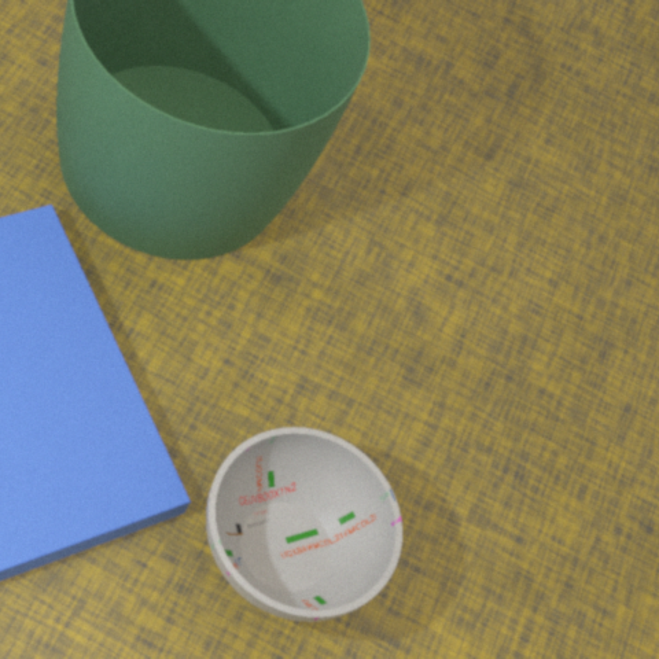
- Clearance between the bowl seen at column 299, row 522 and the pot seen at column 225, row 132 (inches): 5.0 inches
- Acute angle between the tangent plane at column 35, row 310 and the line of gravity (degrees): 90°
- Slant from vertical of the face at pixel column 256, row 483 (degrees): 42°
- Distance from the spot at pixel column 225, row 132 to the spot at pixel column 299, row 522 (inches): 8.5 inches
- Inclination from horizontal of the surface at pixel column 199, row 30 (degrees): 83°
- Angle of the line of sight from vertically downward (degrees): 34°
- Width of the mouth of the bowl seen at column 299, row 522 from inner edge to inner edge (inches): 3.8 inches
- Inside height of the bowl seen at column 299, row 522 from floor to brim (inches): 1.6 inches
